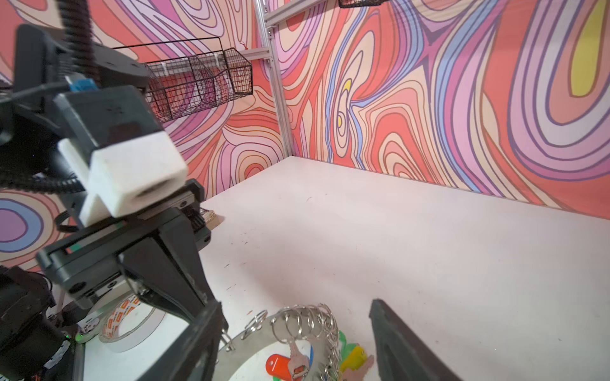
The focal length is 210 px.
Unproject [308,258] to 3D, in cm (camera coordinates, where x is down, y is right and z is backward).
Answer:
(12.2, 2.6, -40.7)

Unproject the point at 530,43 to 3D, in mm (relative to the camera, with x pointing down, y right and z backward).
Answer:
(-238, 414, -374)

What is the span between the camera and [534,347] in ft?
0.775

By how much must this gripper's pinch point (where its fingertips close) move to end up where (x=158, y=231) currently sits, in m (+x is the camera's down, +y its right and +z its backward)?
(-0.022, -0.099, -0.060)

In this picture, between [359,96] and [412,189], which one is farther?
[359,96]

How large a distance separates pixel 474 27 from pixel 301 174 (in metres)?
0.518

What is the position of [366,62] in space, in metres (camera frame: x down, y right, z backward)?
(-0.320, 0.194, -0.573)

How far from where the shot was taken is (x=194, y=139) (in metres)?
0.686

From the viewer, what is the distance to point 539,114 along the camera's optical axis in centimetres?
39.4

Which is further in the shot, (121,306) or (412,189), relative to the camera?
(412,189)

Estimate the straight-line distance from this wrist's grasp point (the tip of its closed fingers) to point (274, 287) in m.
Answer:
0.292

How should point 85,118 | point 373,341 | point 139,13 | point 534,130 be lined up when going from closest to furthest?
1. point 85,118
2. point 373,341
3. point 534,130
4. point 139,13

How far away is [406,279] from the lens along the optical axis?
0.332 meters

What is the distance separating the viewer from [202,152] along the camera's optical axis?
710 mm

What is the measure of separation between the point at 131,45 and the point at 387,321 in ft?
2.415

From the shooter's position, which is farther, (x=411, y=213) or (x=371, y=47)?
(x=371, y=47)

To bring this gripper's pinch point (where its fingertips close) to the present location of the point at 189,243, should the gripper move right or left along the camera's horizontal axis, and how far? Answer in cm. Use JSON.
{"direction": "left", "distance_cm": 8.0}

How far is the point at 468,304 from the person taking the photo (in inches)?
11.26

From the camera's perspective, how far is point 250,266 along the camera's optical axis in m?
0.419

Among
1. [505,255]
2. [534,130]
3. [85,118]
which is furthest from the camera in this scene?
[534,130]

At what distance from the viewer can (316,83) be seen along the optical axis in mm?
717

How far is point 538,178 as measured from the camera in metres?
0.426

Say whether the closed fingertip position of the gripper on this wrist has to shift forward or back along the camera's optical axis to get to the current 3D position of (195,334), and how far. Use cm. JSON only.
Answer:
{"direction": "back", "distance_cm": 2.4}

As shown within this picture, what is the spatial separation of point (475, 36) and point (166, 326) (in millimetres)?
746

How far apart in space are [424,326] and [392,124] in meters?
0.469

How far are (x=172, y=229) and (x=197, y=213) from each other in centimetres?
4.8

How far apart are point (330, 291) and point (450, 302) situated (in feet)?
0.539
